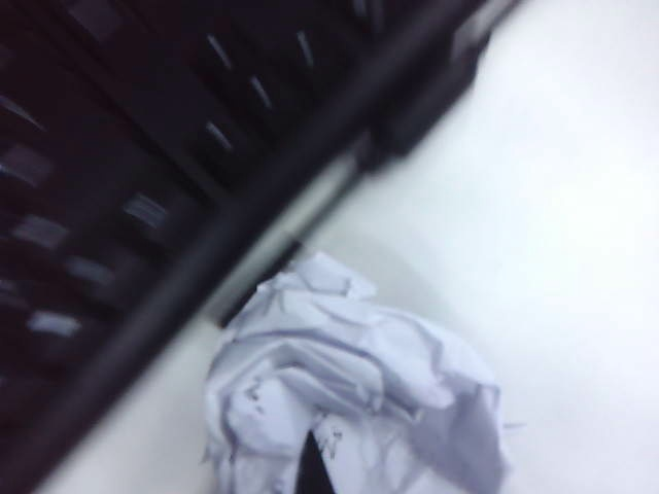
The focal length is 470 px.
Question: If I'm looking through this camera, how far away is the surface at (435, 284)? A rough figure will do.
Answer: 14 centimeters.

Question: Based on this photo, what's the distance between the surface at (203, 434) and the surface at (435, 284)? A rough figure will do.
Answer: 9 centimeters.

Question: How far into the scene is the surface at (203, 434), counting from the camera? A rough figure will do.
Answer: 15 centimeters.

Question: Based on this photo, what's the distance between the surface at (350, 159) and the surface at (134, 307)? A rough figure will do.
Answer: 8 centimeters.

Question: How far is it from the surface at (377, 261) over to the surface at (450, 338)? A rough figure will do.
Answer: 3 centimeters.

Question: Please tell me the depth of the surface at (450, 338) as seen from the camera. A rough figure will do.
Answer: 14 centimeters.

